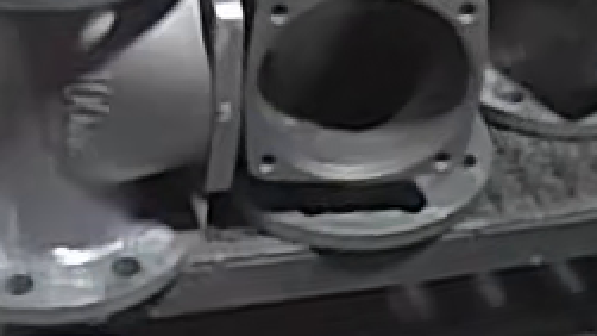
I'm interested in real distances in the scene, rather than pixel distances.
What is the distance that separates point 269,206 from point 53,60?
0.228 meters

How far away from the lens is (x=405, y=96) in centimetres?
91.9

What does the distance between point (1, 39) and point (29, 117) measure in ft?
0.230

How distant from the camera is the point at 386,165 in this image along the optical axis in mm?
933

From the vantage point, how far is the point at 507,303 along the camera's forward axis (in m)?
1.250

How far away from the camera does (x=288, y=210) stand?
0.947 m

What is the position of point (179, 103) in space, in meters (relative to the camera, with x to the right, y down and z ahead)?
(-0.070, -0.038, 0.824)

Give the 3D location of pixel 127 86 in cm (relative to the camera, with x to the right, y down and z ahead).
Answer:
(-9.9, -4.7, 80.7)

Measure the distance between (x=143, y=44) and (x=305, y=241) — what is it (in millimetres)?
224

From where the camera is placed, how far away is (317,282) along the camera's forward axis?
0.965 metres

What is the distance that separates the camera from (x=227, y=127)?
84.8cm

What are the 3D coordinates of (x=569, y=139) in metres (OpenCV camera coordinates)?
(0.205, -0.022, 1.063)

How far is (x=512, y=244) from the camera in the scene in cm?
100.6

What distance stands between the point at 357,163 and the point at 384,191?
0.106ft

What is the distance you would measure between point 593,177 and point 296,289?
24.5cm

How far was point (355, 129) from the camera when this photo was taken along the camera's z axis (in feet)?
3.082

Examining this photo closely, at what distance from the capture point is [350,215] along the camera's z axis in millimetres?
950
